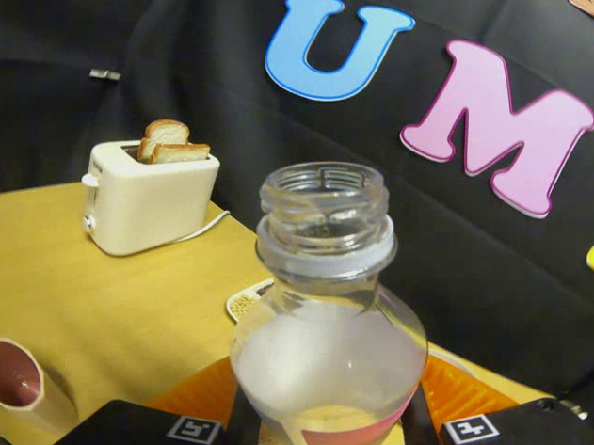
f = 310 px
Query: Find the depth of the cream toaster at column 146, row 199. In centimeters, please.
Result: 41.4 cm.
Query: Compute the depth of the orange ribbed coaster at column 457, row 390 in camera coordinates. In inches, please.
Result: 3.4 in.
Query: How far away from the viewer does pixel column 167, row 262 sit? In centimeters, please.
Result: 47.2 cm.
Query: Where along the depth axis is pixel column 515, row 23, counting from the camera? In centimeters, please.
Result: 39.1 cm.
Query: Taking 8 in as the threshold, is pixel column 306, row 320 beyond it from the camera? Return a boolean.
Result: False
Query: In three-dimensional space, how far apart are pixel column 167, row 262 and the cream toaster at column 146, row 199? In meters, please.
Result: 0.127 m.
